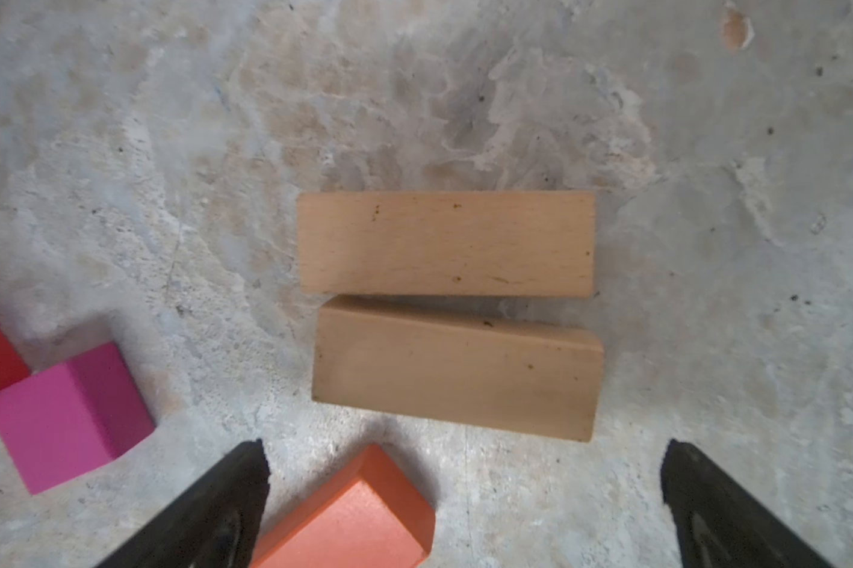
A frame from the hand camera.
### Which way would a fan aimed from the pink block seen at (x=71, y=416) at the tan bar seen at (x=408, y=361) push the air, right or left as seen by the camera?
right

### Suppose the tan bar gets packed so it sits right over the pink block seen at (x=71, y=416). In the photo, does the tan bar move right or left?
left

